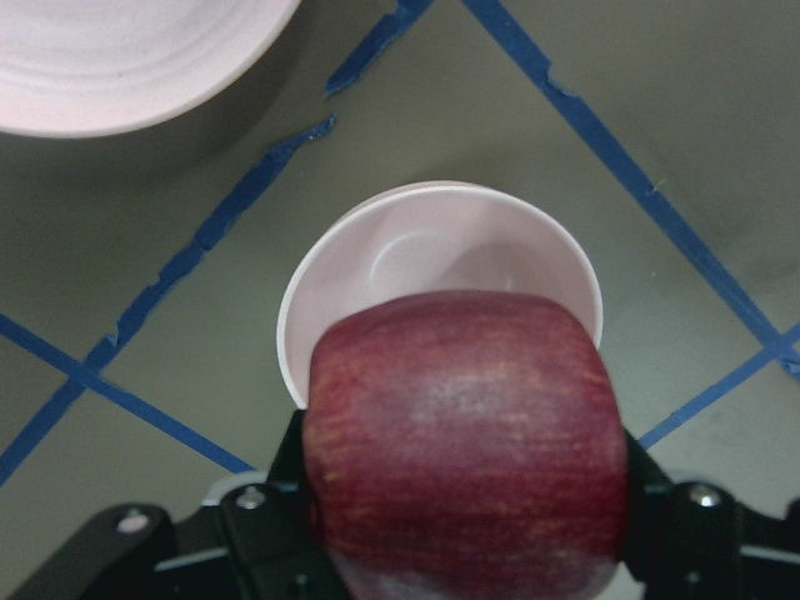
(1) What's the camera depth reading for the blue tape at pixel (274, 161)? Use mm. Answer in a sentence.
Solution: It's roughly 235 millimetres from the lens.
